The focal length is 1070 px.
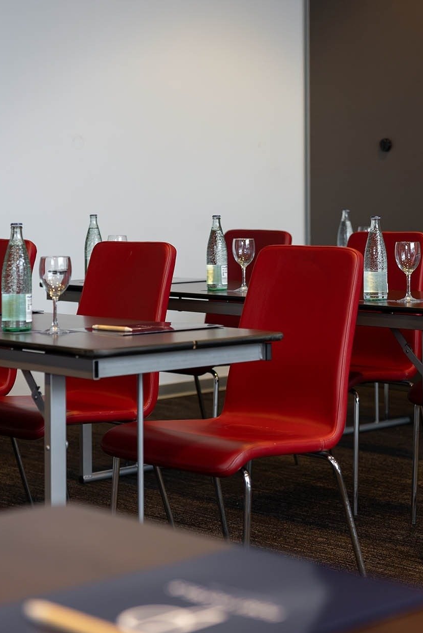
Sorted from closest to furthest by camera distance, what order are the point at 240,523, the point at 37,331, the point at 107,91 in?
the point at 37,331 → the point at 240,523 → the point at 107,91

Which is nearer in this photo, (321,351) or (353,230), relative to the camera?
(321,351)

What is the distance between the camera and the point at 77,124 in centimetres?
624

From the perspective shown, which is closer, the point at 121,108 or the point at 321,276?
the point at 321,276

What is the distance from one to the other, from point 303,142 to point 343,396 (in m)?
4.94

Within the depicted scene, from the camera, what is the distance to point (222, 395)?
665 cm

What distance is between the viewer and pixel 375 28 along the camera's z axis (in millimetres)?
7087

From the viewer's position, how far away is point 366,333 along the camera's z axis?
4.26 meters

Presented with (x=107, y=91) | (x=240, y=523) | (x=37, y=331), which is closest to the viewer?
(x=37, y=331)

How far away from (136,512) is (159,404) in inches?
95.1

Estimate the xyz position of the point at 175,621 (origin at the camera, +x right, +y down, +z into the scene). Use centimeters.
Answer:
(-2, 21, 72)

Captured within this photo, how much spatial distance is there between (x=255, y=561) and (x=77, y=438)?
458 cm

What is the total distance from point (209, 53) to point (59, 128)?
132 centimetres

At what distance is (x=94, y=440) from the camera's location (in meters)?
5.37

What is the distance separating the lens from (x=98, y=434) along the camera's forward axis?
5.56m

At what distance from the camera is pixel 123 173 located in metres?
6.49

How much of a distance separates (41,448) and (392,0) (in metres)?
3.76

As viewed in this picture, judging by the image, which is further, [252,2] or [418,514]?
[252,2]

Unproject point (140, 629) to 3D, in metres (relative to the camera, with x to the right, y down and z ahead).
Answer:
(-0.05, 0.21, 0.71)

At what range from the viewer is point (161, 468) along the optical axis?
179 inches

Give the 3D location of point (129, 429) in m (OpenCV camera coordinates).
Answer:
(-0.22, 0.30, 2.87)

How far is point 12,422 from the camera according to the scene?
316cm

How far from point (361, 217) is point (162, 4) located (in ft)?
6.19
